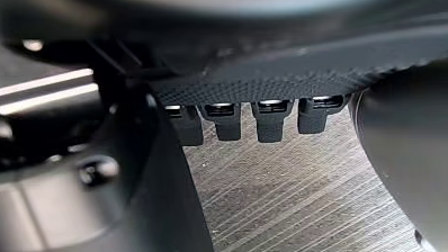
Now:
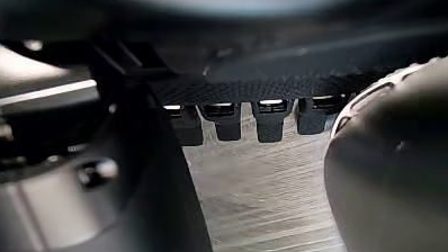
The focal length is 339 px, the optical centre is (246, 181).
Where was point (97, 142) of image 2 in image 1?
on the gripper
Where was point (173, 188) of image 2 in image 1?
on the gripper
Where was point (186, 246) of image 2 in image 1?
on the gripper
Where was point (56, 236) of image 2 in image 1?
on the gripper
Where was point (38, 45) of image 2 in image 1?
on the gripper
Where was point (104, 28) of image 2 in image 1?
on the gripper
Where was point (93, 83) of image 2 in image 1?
on the gripper
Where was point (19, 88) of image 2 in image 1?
on the gripper
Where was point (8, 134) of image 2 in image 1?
on the gripper
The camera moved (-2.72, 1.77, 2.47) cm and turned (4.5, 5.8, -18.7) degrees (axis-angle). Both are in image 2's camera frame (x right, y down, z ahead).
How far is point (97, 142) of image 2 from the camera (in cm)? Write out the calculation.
In image 1: it moves with the camera, so can't triangulate
Depth ≈ 4.5 cm
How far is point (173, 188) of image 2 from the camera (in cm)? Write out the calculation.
In image 1: it moves with the camera, so can't triangulate
Depth ≈ 6.2 cm
